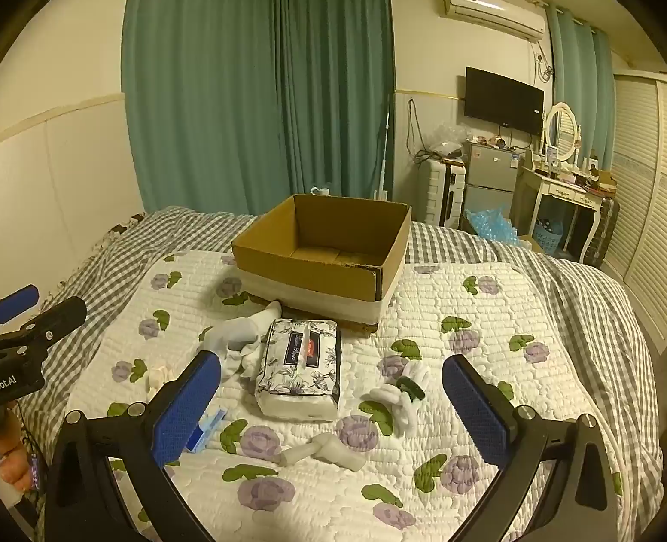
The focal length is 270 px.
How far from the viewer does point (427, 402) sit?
10.53 inches

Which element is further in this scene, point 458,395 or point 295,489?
point 295,489

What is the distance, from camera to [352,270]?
0.945 feet

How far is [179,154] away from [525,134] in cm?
243.7

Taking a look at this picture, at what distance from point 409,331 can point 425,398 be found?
103mm

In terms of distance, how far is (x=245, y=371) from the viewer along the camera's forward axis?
0.29m

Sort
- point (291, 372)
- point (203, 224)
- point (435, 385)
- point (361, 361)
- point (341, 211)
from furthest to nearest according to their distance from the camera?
point (203, 224) → point (341, 211) → point (361, 361) → point (435, 385) → point (291, 372)

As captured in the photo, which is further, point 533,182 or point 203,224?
point 533,182

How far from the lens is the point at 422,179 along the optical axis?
71.49 inches

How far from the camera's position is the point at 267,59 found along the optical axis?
146.8 cm

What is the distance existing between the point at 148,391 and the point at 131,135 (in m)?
0.87

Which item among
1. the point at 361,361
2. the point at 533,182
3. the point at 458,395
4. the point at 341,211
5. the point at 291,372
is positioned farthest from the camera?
the point at 533,182

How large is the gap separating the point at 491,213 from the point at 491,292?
1.29 m

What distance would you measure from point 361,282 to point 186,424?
0.798 ft

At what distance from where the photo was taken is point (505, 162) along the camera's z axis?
1458 mm

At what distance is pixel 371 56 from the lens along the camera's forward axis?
62.52 inches

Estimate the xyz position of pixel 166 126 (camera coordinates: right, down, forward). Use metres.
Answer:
(-0.708, -0.618, 0.838)

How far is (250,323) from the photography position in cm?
30.2

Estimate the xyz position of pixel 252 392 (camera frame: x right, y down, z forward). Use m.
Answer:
(-0.096, 0.144, 0.281)

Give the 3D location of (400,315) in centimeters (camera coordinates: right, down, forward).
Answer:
(9.9, 6.4, 37.7)

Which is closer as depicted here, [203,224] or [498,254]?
[498,254]

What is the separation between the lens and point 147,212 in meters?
0.81

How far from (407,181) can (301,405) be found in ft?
7.00
